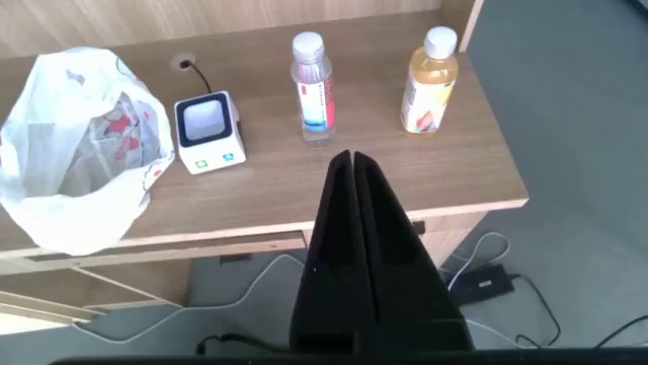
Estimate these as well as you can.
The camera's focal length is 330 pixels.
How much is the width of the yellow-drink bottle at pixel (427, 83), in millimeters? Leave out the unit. 65
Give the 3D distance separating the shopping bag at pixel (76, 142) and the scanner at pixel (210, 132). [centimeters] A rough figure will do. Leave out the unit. 27
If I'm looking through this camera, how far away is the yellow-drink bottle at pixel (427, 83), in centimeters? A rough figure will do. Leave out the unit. 46
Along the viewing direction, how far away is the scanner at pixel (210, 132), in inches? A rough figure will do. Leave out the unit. 20
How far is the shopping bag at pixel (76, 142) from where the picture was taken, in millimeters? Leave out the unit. 585
